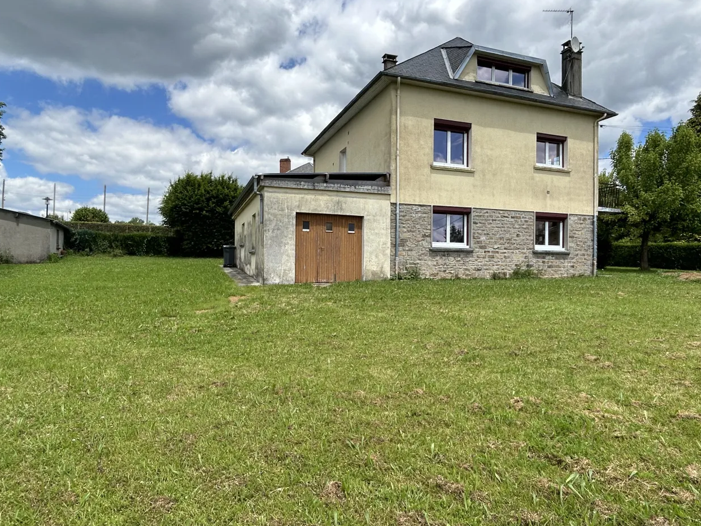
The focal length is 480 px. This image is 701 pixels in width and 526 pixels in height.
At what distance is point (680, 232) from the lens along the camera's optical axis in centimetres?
2093

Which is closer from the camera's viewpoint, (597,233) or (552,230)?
(552,230)

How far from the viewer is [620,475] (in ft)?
9.43

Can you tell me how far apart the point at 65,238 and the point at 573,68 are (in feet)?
108

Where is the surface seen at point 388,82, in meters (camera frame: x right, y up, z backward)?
(1.24, 5.66, -14.85)

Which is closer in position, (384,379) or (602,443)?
(602,443)

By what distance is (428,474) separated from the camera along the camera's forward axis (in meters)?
2.96

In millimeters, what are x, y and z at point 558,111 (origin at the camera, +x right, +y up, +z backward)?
(7628, 5504, -16895)

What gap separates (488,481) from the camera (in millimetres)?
2869

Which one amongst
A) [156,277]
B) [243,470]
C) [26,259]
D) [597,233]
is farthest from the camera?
[26,259]

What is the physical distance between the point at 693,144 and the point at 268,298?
19748 mm

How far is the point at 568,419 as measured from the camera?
147 inches

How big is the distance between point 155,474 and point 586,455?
9.18 ft

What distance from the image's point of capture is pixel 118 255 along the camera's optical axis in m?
33.4

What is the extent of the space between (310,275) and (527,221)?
8.14 metres

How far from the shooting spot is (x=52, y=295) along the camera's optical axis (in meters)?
11.0

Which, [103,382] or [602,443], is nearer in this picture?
[602,443]

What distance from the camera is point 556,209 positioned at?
55.9 feet

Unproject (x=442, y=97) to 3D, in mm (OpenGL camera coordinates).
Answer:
(3020, 5366, -15249)

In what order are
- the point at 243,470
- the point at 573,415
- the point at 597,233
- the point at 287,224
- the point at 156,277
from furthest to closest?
the point at 597,233, the point at 156,277, the point at 287,224, the point at 573,415, the point at 243,470

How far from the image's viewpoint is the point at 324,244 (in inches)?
554

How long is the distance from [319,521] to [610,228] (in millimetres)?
25120

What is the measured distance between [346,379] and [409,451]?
1.71 m
